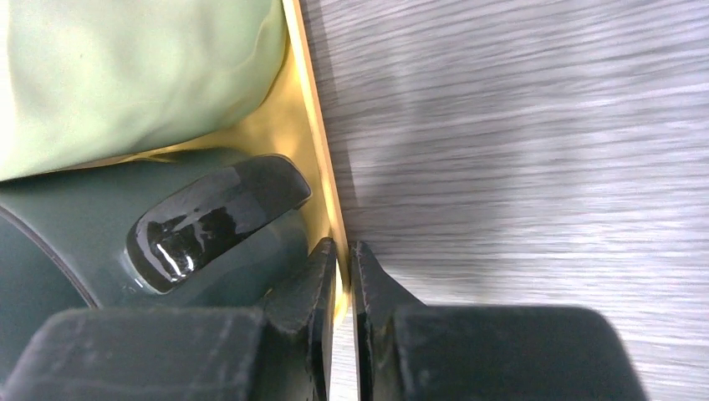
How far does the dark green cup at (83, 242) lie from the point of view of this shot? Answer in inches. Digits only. 3.1
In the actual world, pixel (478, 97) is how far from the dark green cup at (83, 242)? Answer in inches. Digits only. 4.5
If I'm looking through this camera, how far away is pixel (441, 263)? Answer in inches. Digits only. 5.4
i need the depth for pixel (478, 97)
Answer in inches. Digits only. 4.5
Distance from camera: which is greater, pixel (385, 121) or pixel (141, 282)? pixel (385, 121)
